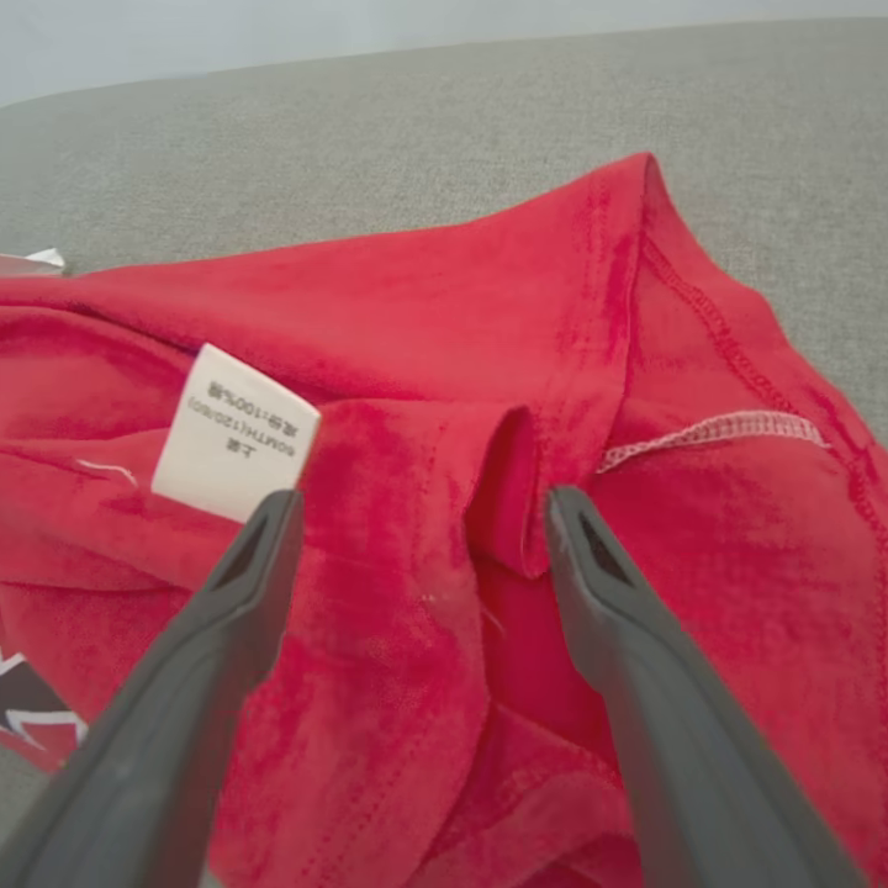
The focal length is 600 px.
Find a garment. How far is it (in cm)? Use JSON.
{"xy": [528, 349], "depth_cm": 16.8}
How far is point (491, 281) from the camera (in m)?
0.191
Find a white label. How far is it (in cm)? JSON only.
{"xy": [243, 427], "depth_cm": 11.3}
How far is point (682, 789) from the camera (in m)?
0.061
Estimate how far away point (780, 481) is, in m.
0.128
